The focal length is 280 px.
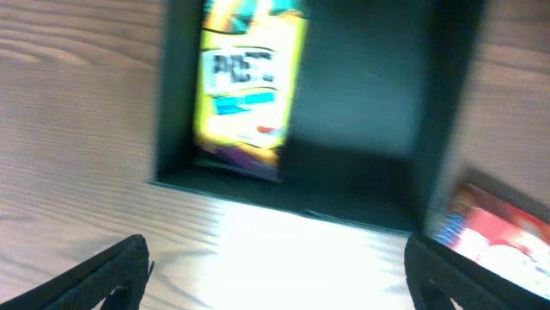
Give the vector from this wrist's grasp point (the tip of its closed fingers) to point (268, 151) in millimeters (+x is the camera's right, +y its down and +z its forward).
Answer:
(-3, -37, 133)

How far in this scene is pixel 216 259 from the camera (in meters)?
0.29

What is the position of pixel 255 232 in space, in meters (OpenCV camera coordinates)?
(-0.017, 0.079, 0.281)

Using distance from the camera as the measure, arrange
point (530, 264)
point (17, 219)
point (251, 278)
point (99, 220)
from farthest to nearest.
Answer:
point (17, 219) > point (99, 220) > point (251, 278) > point (530, 264)

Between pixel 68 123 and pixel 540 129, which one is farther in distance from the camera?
pixel 68 123

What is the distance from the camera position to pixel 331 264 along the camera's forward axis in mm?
272

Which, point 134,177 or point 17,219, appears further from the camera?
point 17,219

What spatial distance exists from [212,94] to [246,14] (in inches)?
2.65

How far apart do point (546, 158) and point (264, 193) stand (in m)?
0.23

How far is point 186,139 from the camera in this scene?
235 millimetres

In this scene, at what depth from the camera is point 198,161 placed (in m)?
0.24

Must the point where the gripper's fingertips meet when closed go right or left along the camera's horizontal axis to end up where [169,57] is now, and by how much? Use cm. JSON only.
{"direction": "left", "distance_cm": 7.2}

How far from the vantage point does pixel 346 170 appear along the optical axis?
25.3 cm

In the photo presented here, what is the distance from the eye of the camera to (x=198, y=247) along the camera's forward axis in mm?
295

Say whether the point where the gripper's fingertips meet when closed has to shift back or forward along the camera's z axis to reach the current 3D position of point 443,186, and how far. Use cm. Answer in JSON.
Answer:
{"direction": "forward", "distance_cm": 7.7}

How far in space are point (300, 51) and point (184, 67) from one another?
0.10 meters

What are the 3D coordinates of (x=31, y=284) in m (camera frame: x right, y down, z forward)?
(-0.304, 0.165, 0.348)

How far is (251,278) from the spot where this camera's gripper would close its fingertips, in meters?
0.22

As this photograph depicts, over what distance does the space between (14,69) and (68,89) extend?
70 millimetres

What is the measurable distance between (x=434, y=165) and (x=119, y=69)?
294 millimetres

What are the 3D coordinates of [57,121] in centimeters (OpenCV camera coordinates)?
(-23.6, -3.5, 30.2)

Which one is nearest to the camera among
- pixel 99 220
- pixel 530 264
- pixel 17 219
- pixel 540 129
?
pixel 530 264

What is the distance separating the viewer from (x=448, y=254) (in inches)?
2.96

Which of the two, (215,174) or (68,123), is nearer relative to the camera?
(215,174)

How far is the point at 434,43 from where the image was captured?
22.4 cm

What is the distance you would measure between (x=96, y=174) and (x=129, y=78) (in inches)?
4.42

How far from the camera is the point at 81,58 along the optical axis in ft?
0.93
